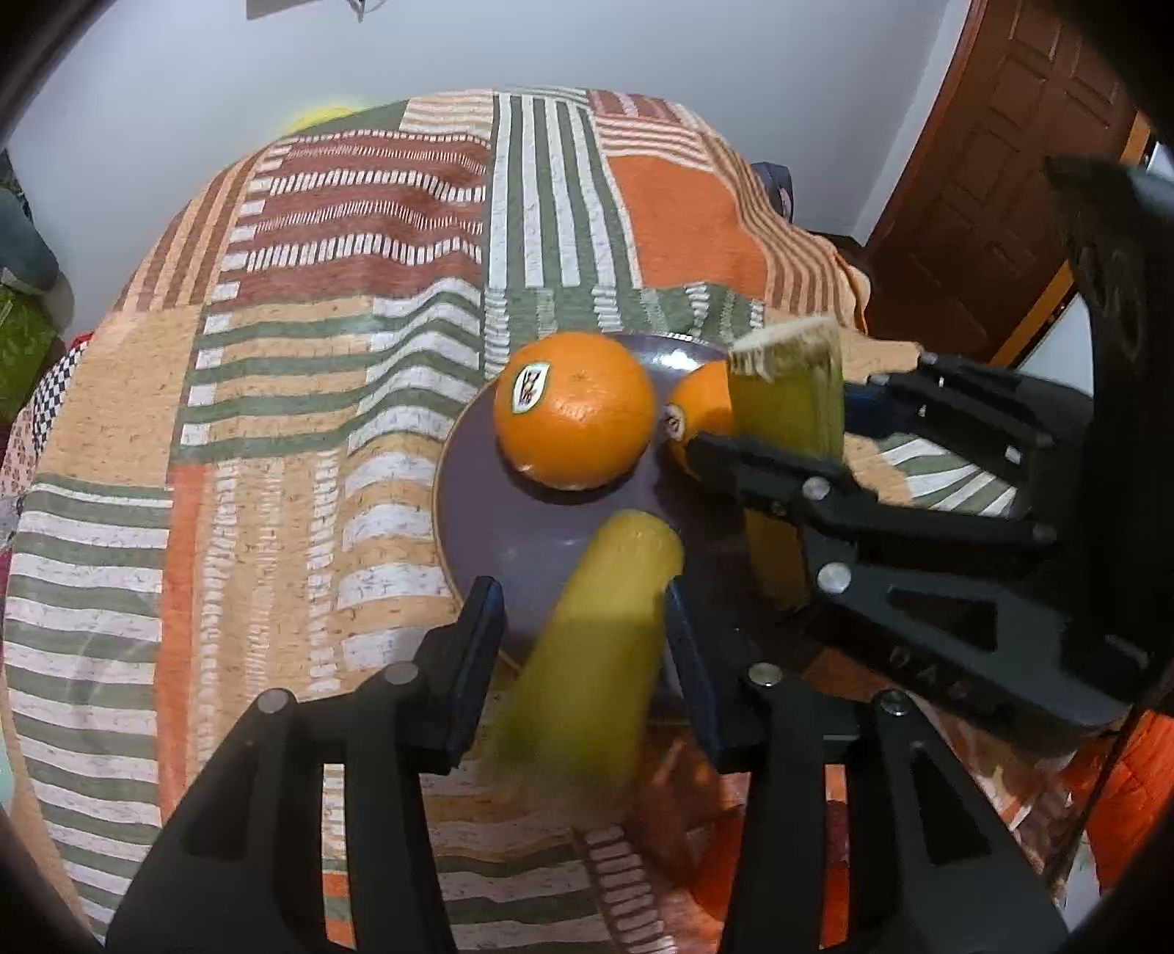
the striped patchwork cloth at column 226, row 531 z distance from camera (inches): 7
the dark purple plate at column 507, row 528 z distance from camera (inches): 7
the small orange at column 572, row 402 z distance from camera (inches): 6
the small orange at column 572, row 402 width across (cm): 6
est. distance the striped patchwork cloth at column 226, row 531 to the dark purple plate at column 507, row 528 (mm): 145
